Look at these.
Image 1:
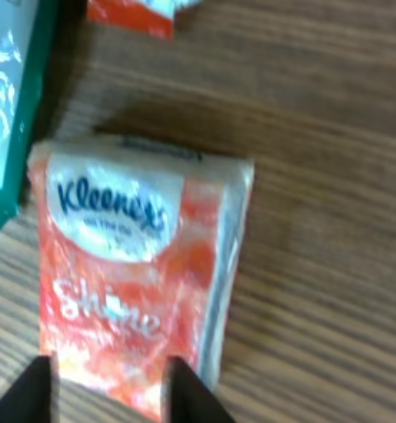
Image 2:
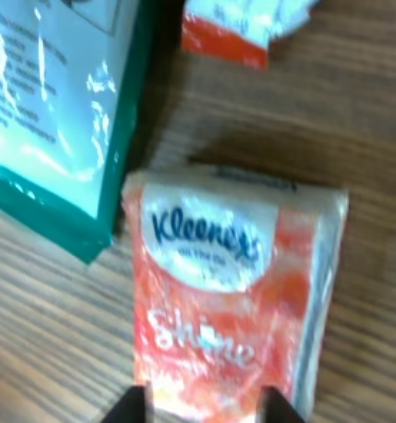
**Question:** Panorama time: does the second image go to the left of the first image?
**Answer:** Yes.

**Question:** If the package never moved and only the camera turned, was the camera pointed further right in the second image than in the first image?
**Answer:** No.

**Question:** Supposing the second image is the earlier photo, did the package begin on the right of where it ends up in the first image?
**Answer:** Yes.

